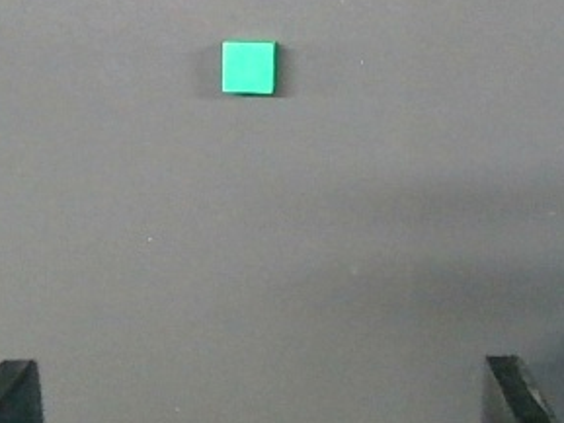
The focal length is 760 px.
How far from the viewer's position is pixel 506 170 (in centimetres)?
56.7

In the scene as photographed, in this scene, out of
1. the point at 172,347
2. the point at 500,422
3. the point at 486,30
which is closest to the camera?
the point at 500,422

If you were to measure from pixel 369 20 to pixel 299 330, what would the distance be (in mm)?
248

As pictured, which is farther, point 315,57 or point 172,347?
point 172,347

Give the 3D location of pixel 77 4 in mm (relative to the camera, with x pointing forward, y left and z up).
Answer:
(546, 150, 152)

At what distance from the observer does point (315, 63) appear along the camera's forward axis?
55.1 cm

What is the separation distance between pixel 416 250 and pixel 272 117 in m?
0.15

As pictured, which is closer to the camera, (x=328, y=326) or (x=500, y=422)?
(x=500, y=422)

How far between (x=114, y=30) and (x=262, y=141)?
0.14 m

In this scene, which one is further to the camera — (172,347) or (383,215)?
(172,347)

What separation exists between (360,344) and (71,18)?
0.33m

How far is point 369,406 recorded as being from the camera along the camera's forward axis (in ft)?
2.06

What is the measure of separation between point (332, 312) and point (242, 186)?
4.86 inches

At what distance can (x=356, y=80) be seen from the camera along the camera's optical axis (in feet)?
1.81

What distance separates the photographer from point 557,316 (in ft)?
1.96

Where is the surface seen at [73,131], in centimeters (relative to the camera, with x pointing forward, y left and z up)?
(57.4, 15.7, 6.1)

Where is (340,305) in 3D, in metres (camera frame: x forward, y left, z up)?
(0.604, -0.046, -0.072)

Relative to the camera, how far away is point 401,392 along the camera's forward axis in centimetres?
62.3

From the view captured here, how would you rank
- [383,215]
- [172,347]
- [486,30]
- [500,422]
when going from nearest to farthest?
1. [500,422]
2. [486,30]
3. [383,215]
4. [172,347]

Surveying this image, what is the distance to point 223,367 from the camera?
62.4 cm

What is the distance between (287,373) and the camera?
0.62 metres

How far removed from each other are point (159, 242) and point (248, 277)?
75 millimetres

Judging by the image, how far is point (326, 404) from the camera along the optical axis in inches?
24.74
